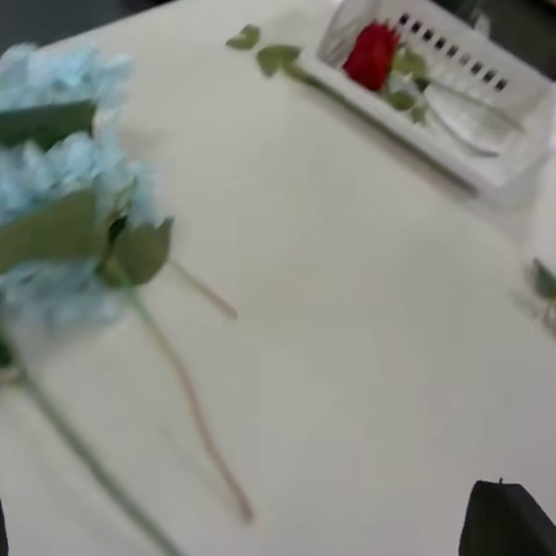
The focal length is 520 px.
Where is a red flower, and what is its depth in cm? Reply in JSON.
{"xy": [370, 53], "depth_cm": 75.3}
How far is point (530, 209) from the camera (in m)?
0.79
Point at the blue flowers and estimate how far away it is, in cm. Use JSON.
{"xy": [53, 176], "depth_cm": 36.9}
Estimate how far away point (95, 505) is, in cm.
33.3
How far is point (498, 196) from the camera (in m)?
0.78
